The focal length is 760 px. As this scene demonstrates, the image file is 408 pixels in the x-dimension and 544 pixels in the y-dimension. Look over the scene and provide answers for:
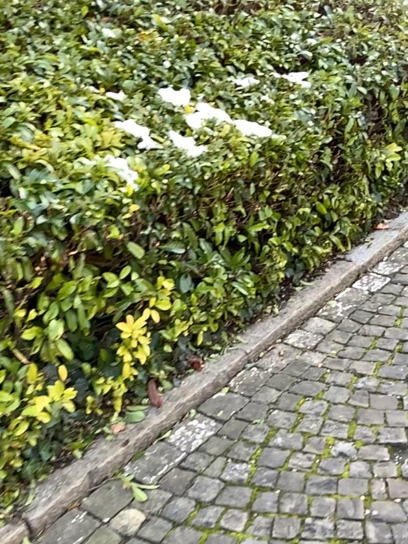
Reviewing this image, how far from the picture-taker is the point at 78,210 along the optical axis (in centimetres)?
242

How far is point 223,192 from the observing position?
3025 mm

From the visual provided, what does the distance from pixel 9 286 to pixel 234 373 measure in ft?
3.43

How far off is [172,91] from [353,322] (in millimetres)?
1242

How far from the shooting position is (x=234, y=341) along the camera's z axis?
3129 mm

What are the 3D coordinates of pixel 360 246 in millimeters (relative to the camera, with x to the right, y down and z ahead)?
(826, -131, 4048)

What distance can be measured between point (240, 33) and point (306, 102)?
516 millimetres

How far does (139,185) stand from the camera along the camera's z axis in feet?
8.62

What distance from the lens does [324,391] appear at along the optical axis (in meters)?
2.82

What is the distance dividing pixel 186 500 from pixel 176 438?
31 centimetres

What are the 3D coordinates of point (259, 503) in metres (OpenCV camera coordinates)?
(0.17, 0.70, 2.27)

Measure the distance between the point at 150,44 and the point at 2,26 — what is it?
2.19 feet

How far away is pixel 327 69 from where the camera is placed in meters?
3.84

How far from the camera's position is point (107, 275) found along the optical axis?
2.51 metres

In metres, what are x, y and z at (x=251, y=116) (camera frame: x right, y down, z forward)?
(0.20, -0.66, 3.29)

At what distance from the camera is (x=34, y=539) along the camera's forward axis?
214 centimetres

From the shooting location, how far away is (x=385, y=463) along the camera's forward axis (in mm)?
2406
